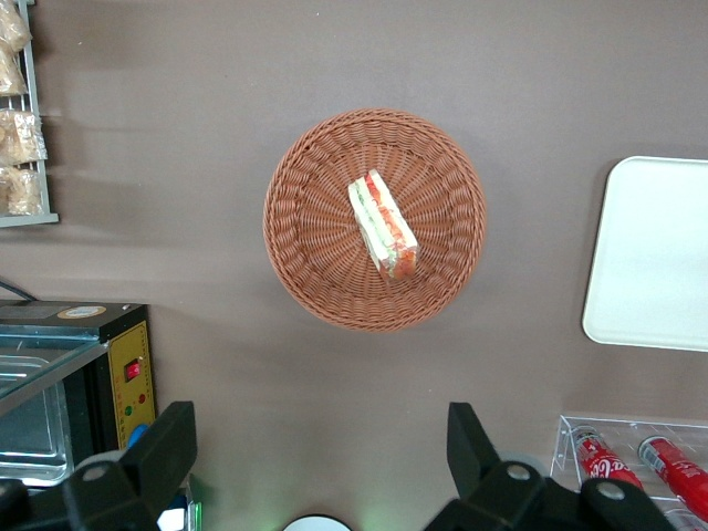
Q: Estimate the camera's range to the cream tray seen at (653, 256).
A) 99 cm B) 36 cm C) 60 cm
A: C) 60 cm
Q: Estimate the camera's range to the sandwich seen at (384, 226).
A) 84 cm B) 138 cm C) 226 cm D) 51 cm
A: D) 51 cm
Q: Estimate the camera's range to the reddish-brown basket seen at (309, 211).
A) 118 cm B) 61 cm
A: B) 61 cm
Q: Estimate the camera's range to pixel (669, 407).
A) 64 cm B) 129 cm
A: A) 64 cm
